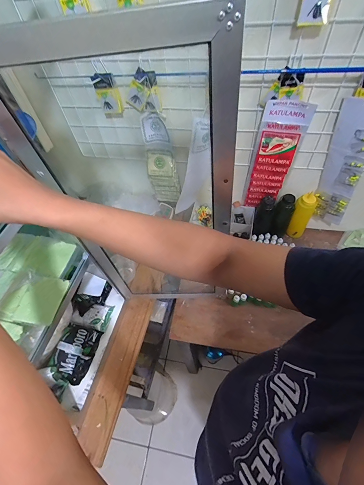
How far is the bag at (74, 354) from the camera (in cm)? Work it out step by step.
Edge pixels: (86, 327), (61, 383)
True span ~ 15.6 cm
Apparent span = sqrt((86 - 61)**2 + (383 - 327)**2) = 61 px
Focal length ~ 250 px
Distance = focal length * true span / apparent span = 250 * 15.6 / 61 = 63.9 cm
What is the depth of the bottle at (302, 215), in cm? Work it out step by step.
Edge pixels: (310, 192), (293, 238)
True span ~ 17.6 cm
Apparent span = sqrt((310 - 293)**2 + (238 - 192)**2) = 49 px
Distance = focal length * true span / apparent span = 250 * 17.6 / 49 = 89.8 cm
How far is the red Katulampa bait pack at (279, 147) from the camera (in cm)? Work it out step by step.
Edge pixels: (290, 100), (255, 207)
True span ~ 33.6 cm
Apparent span = sqrt((290 - 255)**2 + (207 - 100)**2) = 113 px
Distance = focal length * true span / apparent span = 250 * 33.6 / 113 = 74.3 cm
